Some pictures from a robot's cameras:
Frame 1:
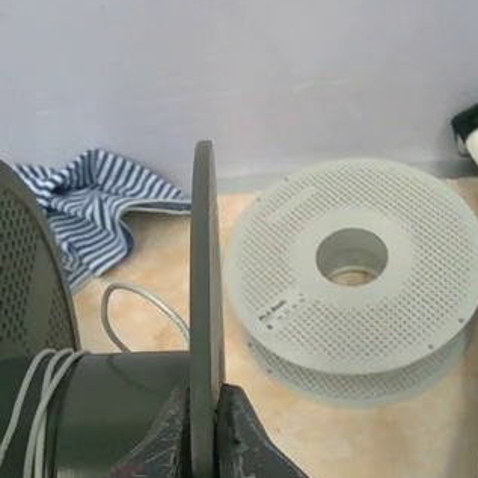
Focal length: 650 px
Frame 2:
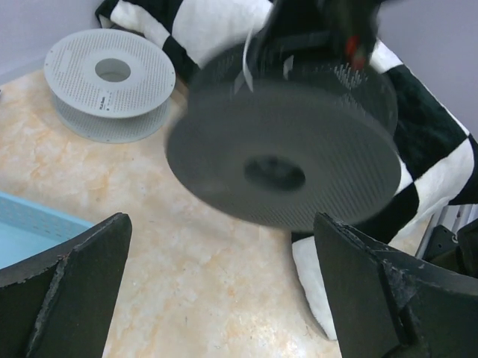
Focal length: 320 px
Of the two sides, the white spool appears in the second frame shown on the left.
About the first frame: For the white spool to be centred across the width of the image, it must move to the left.
